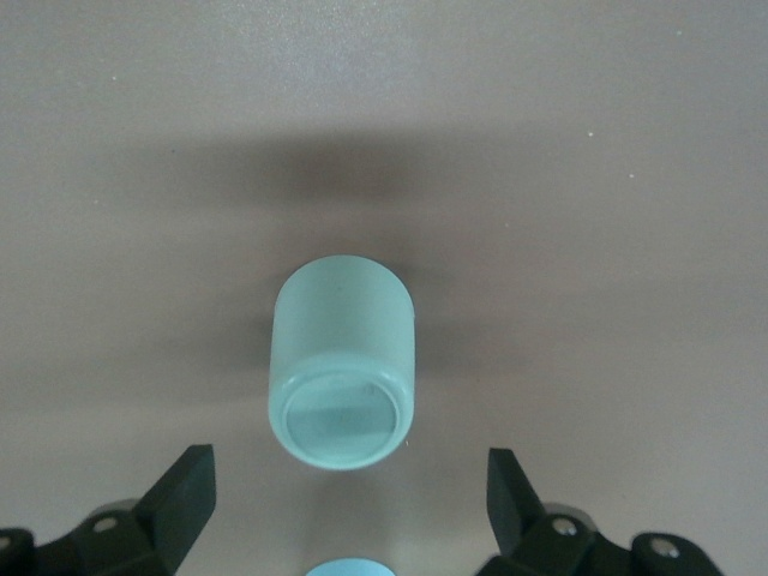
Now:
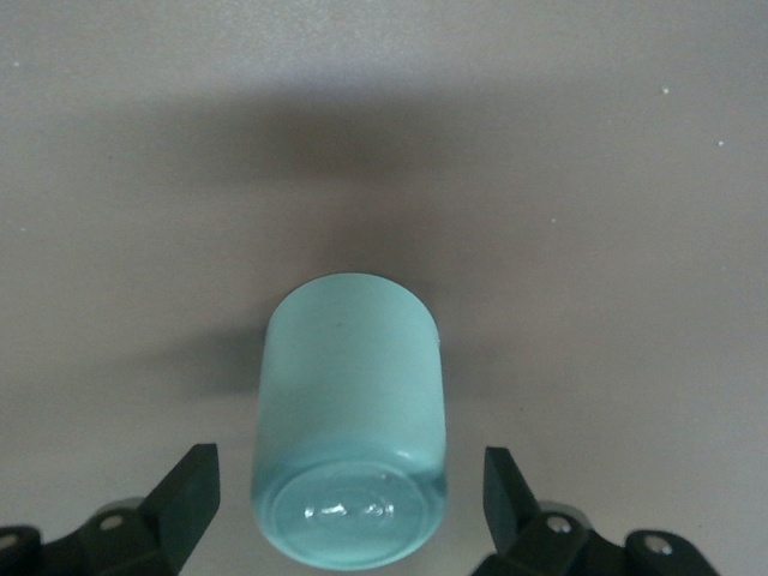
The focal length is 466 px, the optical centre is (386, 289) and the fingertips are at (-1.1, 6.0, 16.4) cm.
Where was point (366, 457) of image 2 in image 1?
[356, 373]
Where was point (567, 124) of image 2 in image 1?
[517, 154]
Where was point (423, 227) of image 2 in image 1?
[404, 223]
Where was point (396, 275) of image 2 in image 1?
[381, 259]
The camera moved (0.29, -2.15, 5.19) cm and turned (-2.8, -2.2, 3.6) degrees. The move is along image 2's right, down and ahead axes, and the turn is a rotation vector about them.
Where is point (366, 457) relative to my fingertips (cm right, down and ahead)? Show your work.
Same point in image 1: (356, 373)
Lens distortion: small
With the camera's turn undone = (356, 373) rotated by (2.8, 2.2, -3.6) degrees = (379, 351)
Parallax in y = 351 - 457 = -106 px
Pixels from centre = 351 - 289 = 62 px
Depth = (focal length · move down - pixels from centre · move ahead) / parallax = (466 · (-2.15) - 62 · 5.19) / (-106) = (-1001.9 - 321.78) / (-106) = -1323.68 / (-106) = 12.5 cm
Right of the camera = (x - centre x) · depth / focal length = (366 - 386) · 12.5 / 466 = -0.5 cm
Down from the camera = (y - centre y) · depth / focal length = (457 - 289) · 12.5 / 466 = 4.5 cm
Offset = (right, down, depth) - fingertips = (-0.5, 4.5, 12.5) - (-1.1, 6.0, 16.4) = (0.6, -1.5, -3.9) cm
Would the fingertips close on that exact spot? no
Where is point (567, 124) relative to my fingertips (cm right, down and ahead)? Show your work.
Same point in image 1: (517, 154)
Lens distortion: small
With the camera's turn undone = (517, 154) rotated by (2.8, 2.2, -3.6) degrees = (529, 118)
Parallax in x = 529 - 567 = -38 px
Pixels from centre = 529 - 386 = 143 px
Depth = (focal length · move right - pixels from centre · move ahead) / parallax = (466 · 0.29 - 143 · 5.19) / (-38) = (135.14 - 742.17) / (-38) = -607.03 / (-38) = 16.0 cm
Right of the camera = (x - centre x) · depth / focal length = (567 - 386) · 16.0 / 466 = 6.2 cm
Down from the camera = (y - centre y) · depth / focal length = (124 - 289) · 16.0 / 466 = -5.7 cm
Offset = (right, down, depth) - fingertips = (6.2, -5.7, 16.0) - (-1.1, 6.0, 16.4) = (7.3, -11.7, -0.4) cm
Would the fingertips close on that exact spot? no
